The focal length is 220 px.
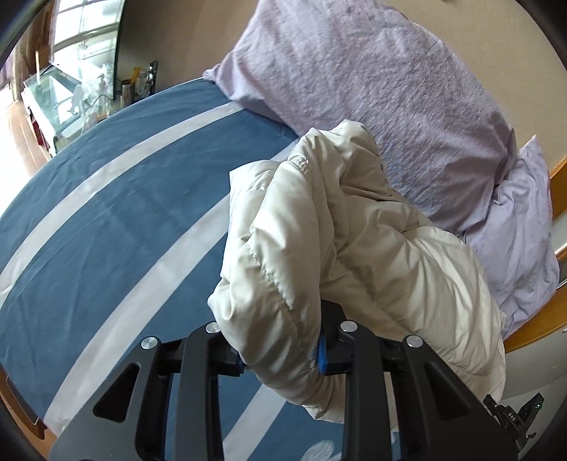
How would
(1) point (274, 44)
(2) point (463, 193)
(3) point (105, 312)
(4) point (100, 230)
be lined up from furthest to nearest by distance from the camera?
(2) point (463, 193) → (1) point (274, 44) → (4) point (100, 230) → (3) point (105, 312)

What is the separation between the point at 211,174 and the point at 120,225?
11.5 cm

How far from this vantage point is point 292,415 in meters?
0.113

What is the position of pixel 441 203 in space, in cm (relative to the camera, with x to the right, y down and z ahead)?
(28.5, -4.9, 31.6)

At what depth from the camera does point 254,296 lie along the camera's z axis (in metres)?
0.068

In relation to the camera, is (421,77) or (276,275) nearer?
(276,275)

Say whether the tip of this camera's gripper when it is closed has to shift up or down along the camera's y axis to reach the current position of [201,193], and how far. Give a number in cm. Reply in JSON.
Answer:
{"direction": "up", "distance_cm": 7.3}

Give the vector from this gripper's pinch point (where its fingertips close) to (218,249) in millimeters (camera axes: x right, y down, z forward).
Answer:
(-58, -17, 62)

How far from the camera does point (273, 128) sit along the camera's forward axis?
326mm

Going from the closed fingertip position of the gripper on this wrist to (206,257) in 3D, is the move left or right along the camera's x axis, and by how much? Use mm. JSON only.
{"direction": "left", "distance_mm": 67}

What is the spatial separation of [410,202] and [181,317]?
38.4 cm

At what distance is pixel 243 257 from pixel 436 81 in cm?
36.2

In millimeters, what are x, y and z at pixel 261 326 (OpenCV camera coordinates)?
(-7, 32, 67)

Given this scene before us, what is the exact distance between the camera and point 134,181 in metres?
0.185

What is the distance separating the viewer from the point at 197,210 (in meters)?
0.203

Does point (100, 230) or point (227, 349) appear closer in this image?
point (227, 349)

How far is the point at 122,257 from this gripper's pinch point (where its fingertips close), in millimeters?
138

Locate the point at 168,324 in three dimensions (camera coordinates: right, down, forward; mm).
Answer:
(-87, 72, 139)

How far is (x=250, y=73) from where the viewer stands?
28.3cm

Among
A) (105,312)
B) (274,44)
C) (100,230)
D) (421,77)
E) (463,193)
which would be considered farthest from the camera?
(463,193)

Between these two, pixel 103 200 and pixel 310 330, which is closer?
pixel 310 330

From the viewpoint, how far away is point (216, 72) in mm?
313

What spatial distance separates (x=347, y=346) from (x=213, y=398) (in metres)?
0.049

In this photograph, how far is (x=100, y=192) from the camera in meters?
0.163

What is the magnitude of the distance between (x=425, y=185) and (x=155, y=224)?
1.260ft

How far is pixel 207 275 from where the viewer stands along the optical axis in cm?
17.6

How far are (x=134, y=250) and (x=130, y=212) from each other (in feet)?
0.132
